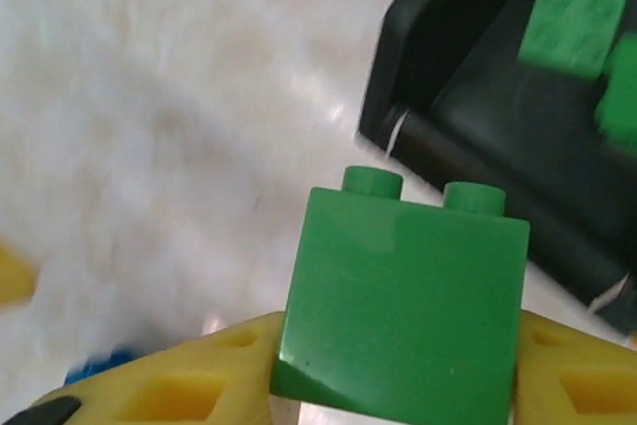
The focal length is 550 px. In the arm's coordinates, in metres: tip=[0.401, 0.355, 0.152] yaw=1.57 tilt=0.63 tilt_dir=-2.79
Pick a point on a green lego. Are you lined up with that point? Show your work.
Green lego: pixel (402, 323)
Going straight down, the gripper lands at: (391, 340)
Error right in the picture ≈ 0.005 m
Error up in the picture ≈ 0.006 m
Picture right, in the arm's axes = (cos(yaw), sin(yaw)) = (cos(1.57), sin(1.57)) = (0.001, 1.000)
Picture up, in the arm's axes = (-sin(yaw), cos(yaw)) = (-1.000, 0.001)
Move = error right × picture right + error up × picture up = 0.005 × (0.001, 1.000) + 0.006 × (-1.000, 0.001) = (-0.006, 0.005) m
Goal = tip + move = (0.401, 0.355) + (-0.006, 0.005) = (0.395, 0.360) m
Distance to move = √((-0.006)² + 0.005²) = 0.008 m
Lined up (within 0.02 m)? 0.008 < 0.02, so yes
